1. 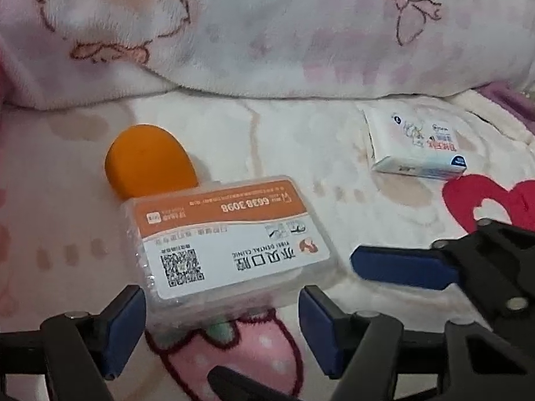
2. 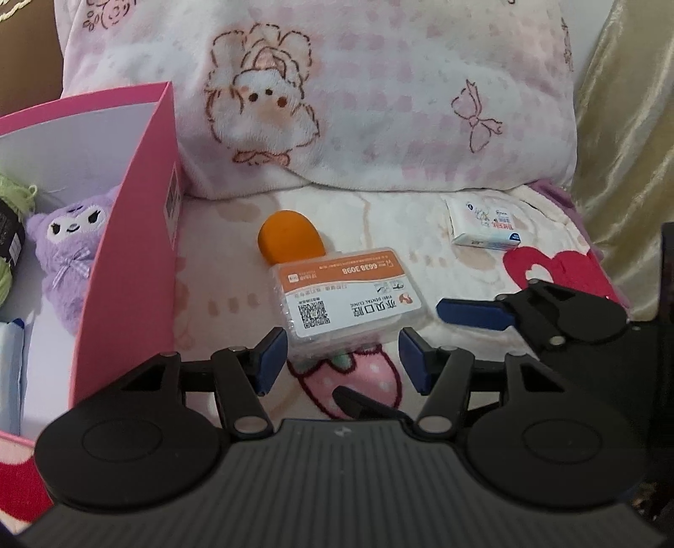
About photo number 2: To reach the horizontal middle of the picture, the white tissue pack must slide left.
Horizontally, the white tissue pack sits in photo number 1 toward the right.
